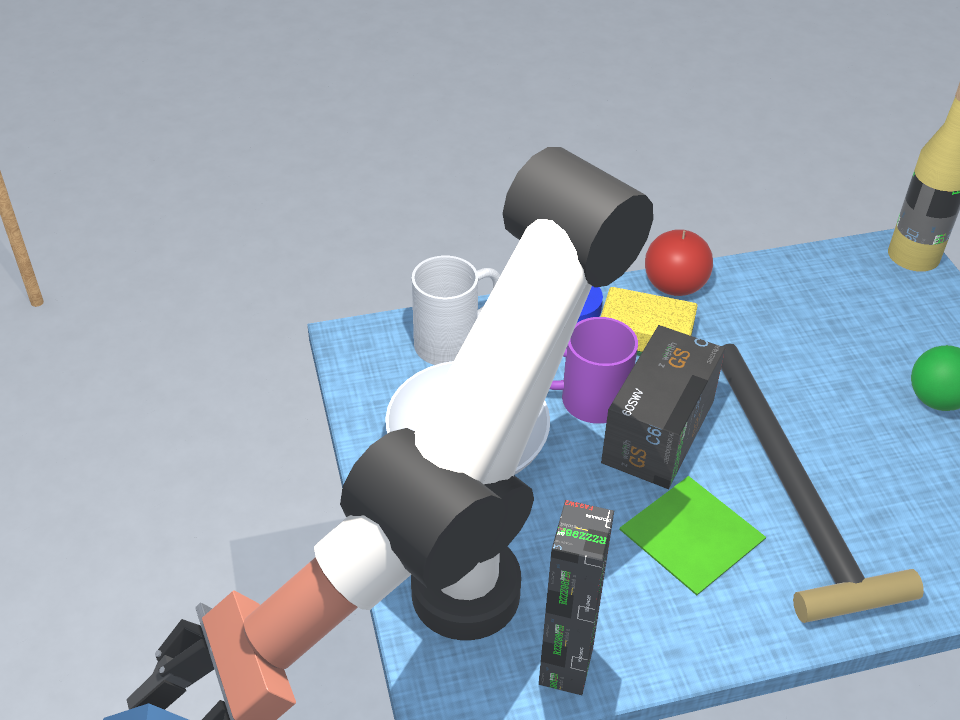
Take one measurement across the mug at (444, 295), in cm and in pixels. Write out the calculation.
Real span ≈ 10.8 cm
Endpoints: (415, 349), (464, 260)
Span in pixels = √((464 - 415)² + (349 - 260)²) = 102 px
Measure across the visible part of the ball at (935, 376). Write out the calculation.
Real span ≈ 6.1 cm
Endpoints: (935, 347), (935, 408)
Span in pixels = 408 - 347 = 61 px
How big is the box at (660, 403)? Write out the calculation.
Real span ≈ 15.0 cm
Endpoints: (627, 472), (694, 337)
Span in pixels = √((694 - 627)² + (472 - 337)²) = 151 px
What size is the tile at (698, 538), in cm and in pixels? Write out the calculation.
Real span ≈ 9.4 cm
Endpoints: (655, 501), (731, 566)
Span in pixels = √((731 - 655)² + (566 - 501)²) = 100 px
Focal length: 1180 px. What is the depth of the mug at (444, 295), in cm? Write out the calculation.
Distance = focal length · real span / span in pixels = 1180 · 10.8 / 102 = 124.9 cm
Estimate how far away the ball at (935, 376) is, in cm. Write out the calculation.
Distance = focal length · real span / span in pixels = 1180 · 6.1 / 61 = 118.0 cm
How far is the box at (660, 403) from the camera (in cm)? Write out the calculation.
Distance = focal length · real span / span in pixels = 1180 · 15.0 / 151 = 117.2 cm
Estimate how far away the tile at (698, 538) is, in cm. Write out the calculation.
Distance = focal length · real span / span in pixels = 1180 · 9.4 / 100 = 110.9 cm
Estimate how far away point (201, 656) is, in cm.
80.3
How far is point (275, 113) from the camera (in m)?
3.211
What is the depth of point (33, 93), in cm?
326.3
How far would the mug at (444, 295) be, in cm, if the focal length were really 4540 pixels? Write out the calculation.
Distance = focal length · real span / span in pixels = 4540 · 10.8 / 102 = 480.7 cm
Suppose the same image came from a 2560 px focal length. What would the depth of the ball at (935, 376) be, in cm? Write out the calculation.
Distance = focal length · real span / span in pixels = 2560 · 6.1 / 61 = 256.0 cm
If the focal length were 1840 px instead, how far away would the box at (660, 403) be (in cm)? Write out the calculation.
Distance = focal length · real span / span in pixels = 1840 · 15.0 / 151 = 182.8 cm
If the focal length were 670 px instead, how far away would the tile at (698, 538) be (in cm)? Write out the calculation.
Distance = focal length · real span / span in pixels = 670 · 9.4 / 100 = 63.0 cm
